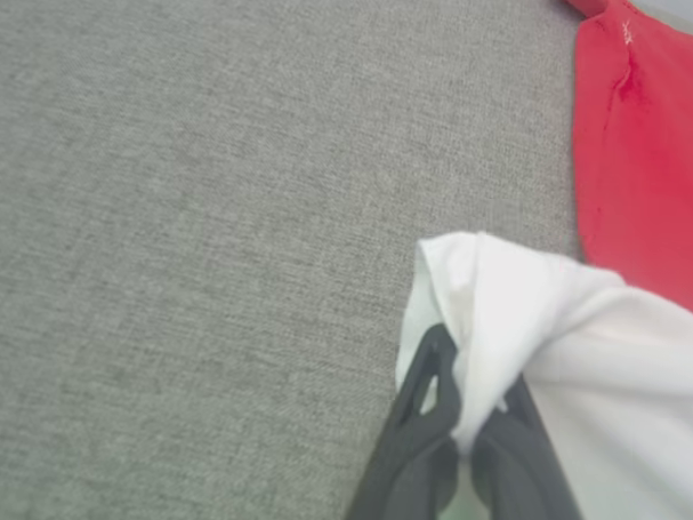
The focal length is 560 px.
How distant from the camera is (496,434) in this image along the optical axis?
0.072 meters

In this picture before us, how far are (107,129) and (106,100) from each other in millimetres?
13

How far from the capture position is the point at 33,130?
0.179m

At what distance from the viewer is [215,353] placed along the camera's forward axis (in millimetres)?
140

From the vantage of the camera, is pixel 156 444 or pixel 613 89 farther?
pixel 613 89

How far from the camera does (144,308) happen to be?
147 millimetres

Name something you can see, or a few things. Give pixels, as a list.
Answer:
- white sleeve (647, 409)

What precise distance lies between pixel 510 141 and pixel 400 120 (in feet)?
0.132

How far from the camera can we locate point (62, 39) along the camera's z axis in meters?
0.206

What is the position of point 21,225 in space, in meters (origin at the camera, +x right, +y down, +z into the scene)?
(-0.079, -0.008, 0.159)

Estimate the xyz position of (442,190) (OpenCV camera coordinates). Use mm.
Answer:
(30, -23, 178)

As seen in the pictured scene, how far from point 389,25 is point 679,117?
0.129 meters

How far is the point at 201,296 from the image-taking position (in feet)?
0.491

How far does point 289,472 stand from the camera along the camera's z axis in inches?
4.92

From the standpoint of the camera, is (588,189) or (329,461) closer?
(329,461)

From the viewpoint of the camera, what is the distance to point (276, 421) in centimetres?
13.1

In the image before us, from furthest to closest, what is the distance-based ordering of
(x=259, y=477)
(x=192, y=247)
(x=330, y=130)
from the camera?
1. (x=330, y=130)
2. (x=192, y=247)
3. (x=259, y=477)

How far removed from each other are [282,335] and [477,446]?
0.078 metres
